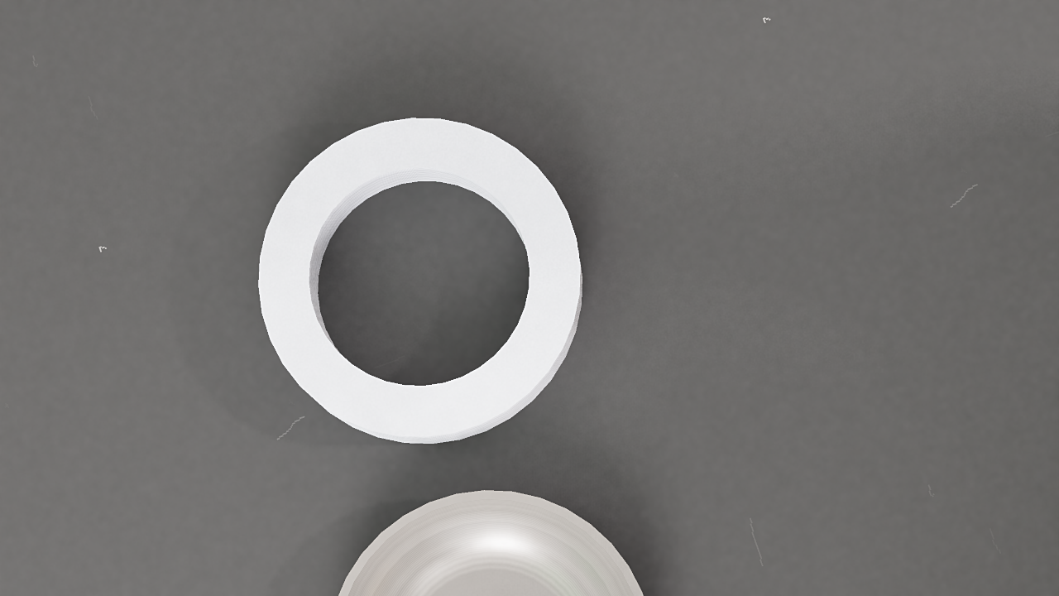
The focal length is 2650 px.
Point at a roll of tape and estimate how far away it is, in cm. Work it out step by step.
Location: (368, 175)
Edge pixels: (302, 170), (542, 389)
Size in the image = sqrt((542 - 302)^2 + (389 - 170)^2) = 325 px
Physical size ≈ 11.3 cm
Depth = focal length * physical size / size in the image = 2650 * 11.3 / 325 = 92.1 cm
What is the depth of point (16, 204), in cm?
94.5
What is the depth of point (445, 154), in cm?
91.6
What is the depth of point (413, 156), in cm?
91.6
